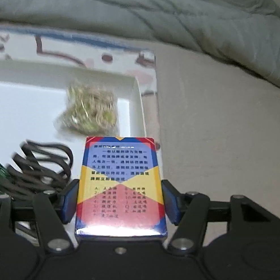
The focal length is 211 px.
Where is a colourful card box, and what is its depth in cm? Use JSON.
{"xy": [121, 181], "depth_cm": 12.6}
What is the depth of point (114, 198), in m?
0.118
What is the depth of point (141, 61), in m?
0.444
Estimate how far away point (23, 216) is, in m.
0.082
